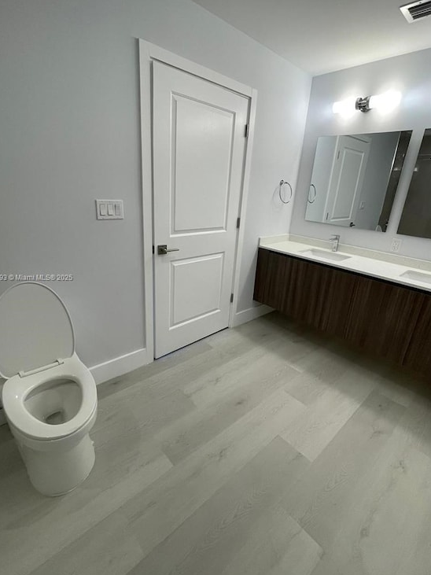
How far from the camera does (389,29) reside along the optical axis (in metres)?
1.55

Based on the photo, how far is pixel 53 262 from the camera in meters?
1.44

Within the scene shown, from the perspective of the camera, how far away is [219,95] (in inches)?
68.8

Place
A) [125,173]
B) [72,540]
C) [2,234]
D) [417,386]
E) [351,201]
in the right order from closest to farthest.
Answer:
[72,540] < [2,234] < [125,173] < [417,386] < [351,201]

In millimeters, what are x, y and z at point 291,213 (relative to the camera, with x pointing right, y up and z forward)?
(806, 788, 2735)

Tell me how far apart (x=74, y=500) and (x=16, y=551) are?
0.21 m

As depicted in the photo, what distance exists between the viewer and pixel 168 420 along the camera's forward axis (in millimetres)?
1591

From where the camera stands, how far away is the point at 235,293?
8.17ft

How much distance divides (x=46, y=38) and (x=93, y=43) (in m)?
0.21

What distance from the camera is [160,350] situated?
6.87 ft

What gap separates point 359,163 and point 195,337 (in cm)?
208

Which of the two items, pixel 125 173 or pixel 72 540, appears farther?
pixel 125 173

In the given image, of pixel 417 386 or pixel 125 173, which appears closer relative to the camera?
pixel 125 173

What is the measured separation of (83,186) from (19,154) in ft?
0.94

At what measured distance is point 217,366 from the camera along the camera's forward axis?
2064mm

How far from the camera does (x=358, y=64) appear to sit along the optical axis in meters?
2.02

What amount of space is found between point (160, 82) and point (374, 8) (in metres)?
1.25

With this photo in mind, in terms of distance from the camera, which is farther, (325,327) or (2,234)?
(325,327)

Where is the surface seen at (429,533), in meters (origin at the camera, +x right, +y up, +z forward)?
(0.90, -1.03, 1.13)

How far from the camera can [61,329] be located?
1417mm

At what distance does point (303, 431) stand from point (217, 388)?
594 millimetres

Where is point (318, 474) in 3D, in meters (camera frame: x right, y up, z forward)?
(0.52, -0.93, 1.34)

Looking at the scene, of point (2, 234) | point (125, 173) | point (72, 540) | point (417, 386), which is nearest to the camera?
point (72, 540)
